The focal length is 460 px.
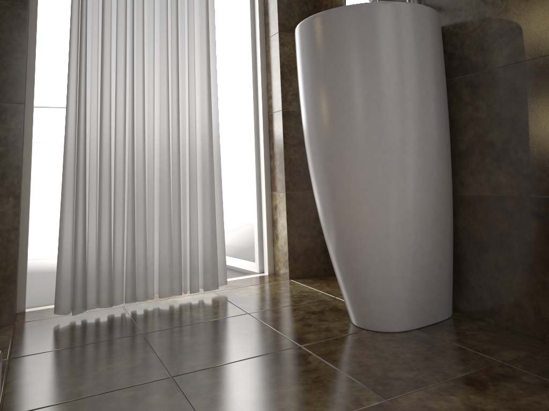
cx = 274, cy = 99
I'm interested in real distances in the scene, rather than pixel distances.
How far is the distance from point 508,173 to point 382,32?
0.52m

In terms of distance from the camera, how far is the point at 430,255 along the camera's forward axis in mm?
1274

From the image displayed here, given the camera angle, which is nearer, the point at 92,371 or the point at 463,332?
the point at 92,371

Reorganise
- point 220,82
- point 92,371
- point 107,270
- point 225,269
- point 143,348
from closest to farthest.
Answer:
point 92,371 < point 143,348 < point 107,270 < point 225,269 < point 220,82

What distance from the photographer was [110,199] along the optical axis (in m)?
1.61

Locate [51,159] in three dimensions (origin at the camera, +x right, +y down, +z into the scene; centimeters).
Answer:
(-184, 50, 381)

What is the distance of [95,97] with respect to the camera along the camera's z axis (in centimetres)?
165

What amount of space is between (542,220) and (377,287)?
1.50ft

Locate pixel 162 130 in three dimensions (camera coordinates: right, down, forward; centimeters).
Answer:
(-42, 12, 174)

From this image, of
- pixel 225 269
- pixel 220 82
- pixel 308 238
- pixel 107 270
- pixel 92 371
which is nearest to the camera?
pixel 92 371

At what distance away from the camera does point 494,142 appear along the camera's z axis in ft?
4.31

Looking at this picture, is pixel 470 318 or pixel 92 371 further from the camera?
pixel 470 318

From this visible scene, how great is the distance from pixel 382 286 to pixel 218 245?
0.76m

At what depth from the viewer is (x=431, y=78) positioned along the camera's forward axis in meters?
1.29

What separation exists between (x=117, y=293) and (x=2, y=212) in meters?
0.46

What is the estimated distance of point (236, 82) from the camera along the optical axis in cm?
236

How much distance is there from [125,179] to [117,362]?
67cm

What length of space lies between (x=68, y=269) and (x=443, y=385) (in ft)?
3.82

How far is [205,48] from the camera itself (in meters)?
1.86

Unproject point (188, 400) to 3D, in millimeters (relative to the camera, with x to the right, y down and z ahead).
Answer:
(-172, 606, 930)

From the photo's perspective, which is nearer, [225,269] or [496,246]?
[496,246]

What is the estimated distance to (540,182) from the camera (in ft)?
3.91

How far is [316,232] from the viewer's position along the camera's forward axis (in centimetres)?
202
